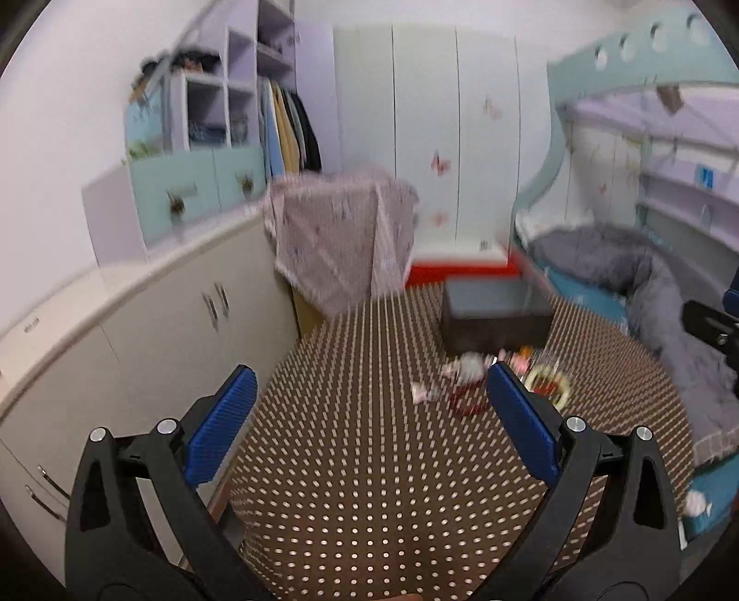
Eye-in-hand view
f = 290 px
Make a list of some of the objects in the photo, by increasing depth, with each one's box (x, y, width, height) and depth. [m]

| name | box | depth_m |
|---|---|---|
| dark brown box | [441, 276, 112, 80] | 0.317 |
| white cabinet | [102, 257, 130, 174] | 0.575 |
| teal drawer | [131, 150, 88, 95] | 0.739 |
| teal drawer | [214, 146, 52, 64] | 0.964 |
| white cabinet | [203, 225, 95, 166] | 1.043 |
| pink patterned cloth | [265, 171, 153, 146] | 1.126 |
| hanging clothes | [259, 79, 27, 99] | 1.163 |
| hanging clothes | [271, 82, 29, 91] | 1.249 |
| hanging clothes | [282, 89, 24, 82] | 1.280 |
| white cabinet | [334, 25, 62, 150] | 1.349 |
| white cabinet | [393, 25, 67, 220] | 1.407 |
| white cabinet | [457, 29, 63, 218] | 1.444 |
| hanging clothes | [289, 92, 33, 80] | 1.499 |

